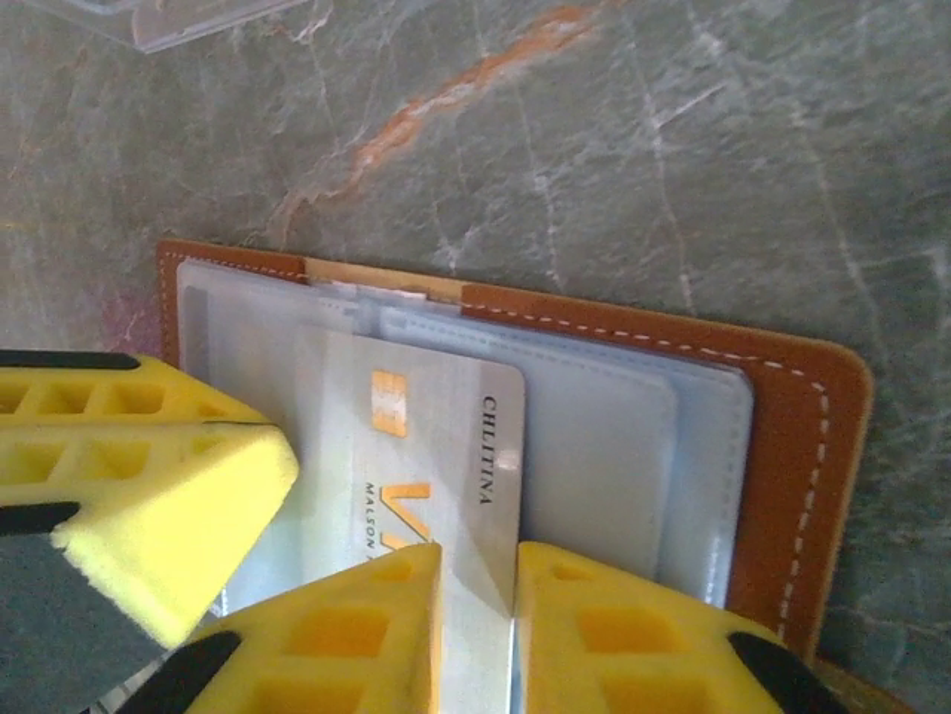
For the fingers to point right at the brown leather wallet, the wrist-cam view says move up.
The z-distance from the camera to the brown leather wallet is 6.8 centimetres.
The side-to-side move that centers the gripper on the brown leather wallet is 3.9 centimetres to the right.
